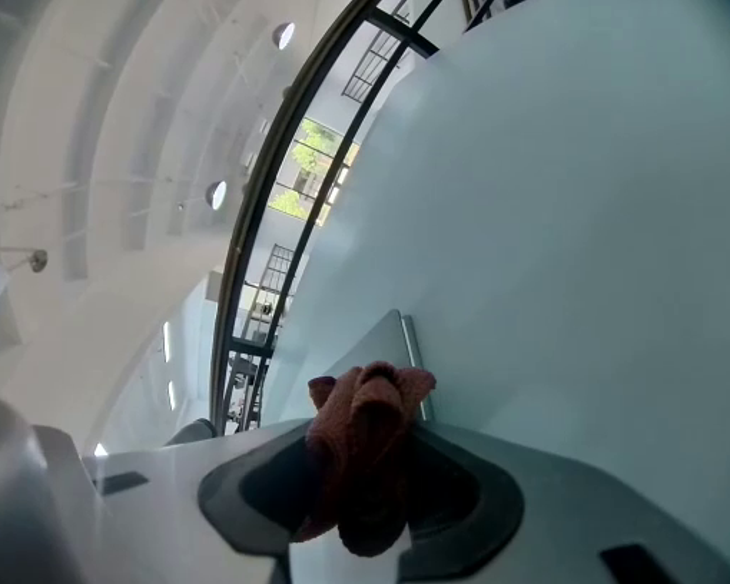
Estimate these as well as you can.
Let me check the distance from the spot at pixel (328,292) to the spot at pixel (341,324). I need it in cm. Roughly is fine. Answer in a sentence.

Measured in 3D, the distance from the spot at pixel (328,292) to the spot at pixel (341,324) is 11 centimetres.

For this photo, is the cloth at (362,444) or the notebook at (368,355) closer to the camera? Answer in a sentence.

For the cloth at (362,444) versus the notebook at (368,355), closer to the camera is the cloth.

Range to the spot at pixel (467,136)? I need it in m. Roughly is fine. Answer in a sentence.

The camera is separated from the spot at pixel (467,136) by 0.16 metres.

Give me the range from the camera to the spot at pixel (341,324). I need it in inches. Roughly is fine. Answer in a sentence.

The distance from the camera to the spot at pixel (341,324) is 11 inches.

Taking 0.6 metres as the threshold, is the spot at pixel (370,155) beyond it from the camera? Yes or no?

No

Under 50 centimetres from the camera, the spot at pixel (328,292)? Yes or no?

Yes

